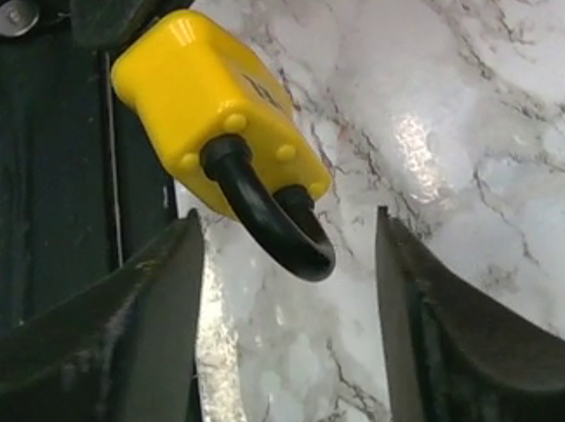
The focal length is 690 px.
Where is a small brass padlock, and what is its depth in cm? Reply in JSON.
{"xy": [216, 115], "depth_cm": 13.7}
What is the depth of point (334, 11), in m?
0.391
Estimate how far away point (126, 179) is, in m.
0.358
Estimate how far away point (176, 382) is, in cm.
11.5
